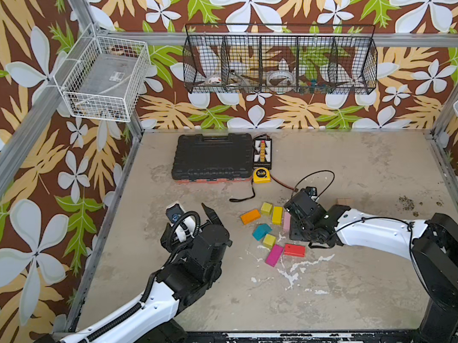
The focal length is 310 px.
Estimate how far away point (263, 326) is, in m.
0.800
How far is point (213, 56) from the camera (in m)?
0.984
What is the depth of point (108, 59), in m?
0.926
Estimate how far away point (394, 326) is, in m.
0.798
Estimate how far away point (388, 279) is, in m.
0.870
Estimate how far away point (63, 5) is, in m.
0.823
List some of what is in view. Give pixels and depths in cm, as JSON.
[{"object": "magenta wood block", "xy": [272, 258], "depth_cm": 90.9}, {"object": "red wood block", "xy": [296, 250], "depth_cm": 92.2}, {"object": "yellow tape measure", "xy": [261, 175], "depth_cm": 106.8}, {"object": "black and red tool case", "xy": [198, 158], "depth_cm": 109.8}, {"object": "black wrist strap", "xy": [233, 199], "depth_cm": 103.3}, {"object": "orange wood block", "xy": [250, 216], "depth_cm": 98.9}]
